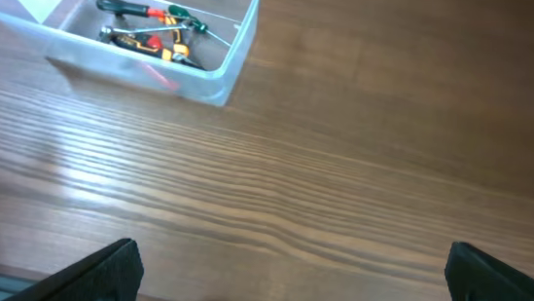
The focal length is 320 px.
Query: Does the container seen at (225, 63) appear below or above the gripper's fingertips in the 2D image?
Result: above
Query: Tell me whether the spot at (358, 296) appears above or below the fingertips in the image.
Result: below
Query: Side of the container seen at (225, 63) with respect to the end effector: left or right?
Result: left
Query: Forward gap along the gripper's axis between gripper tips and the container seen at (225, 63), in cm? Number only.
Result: 31.0
